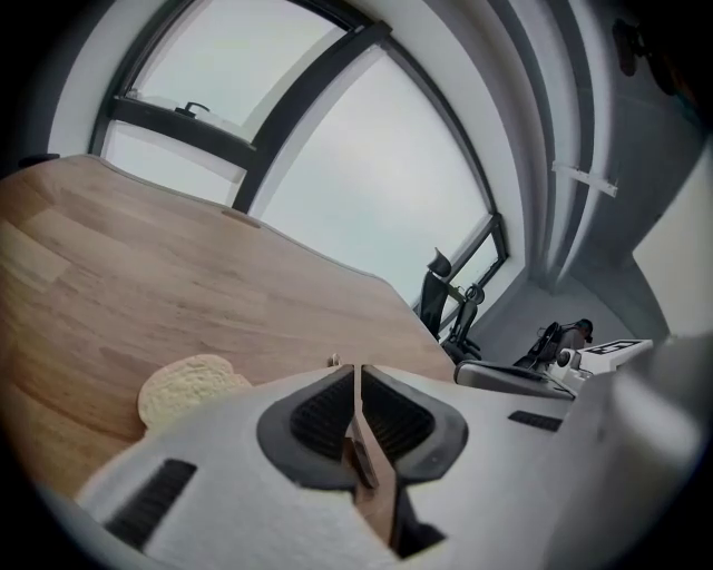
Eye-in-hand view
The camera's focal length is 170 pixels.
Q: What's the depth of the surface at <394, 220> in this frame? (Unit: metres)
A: The depth is 1.038 metres.
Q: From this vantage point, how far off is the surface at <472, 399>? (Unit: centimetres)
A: Depth: 5.2 centimetres.
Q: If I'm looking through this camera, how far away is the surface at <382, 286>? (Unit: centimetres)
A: Its depth is about 70.8 centimetres.
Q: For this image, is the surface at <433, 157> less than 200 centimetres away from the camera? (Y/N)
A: Y
